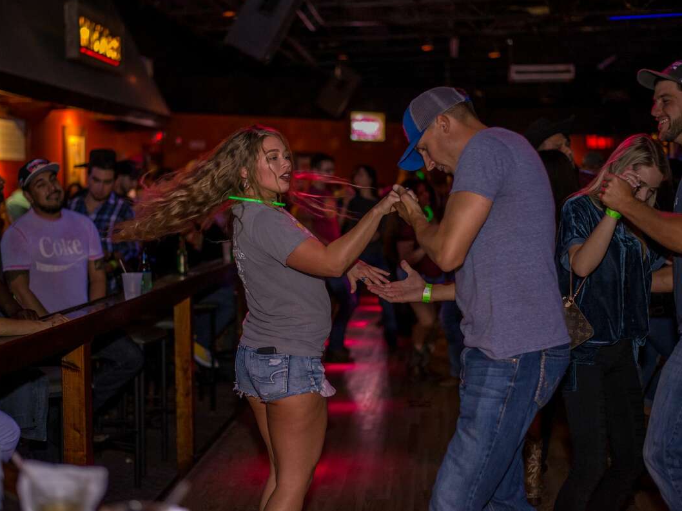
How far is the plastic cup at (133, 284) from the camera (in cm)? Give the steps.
Edges: (129, 272), (129, 299)
Real span: about 13.7 cm
Span in pixels = 299 - 272 = 27 px
Focal length: about 840 px
Distance = focal length * real span / span in pixels = 840 * 13.7 / 27 = 426.2 cm
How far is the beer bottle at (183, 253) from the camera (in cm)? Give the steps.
Edges: (181, 236), (182, 274)
Real span: about 24.2 cm
Span in pixels = sqrt((182 - 181)^2 + (274 - 236)^2) = 38 px
Distance = focal length * real span / span in pixels = 840 * 24.2 / 38 = 534.9 cm
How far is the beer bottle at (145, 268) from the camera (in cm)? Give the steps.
Edges: (143, 248), (147, 292)
Real span: about 23.1 cm
Span in pixels = sqrt((147 - 143)^2 + (292 - 248)^2) = 44 px
Distance = focal length * real span / span in pixels = 840 * 23.1 / 44 = 441.0 cm
